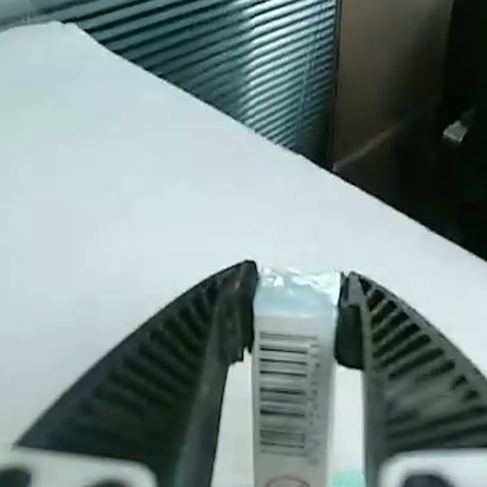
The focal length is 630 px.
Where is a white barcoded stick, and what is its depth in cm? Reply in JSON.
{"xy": [292, 380], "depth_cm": 12.9}
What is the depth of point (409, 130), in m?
1.539
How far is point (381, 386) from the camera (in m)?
0.099
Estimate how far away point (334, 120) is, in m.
1.354
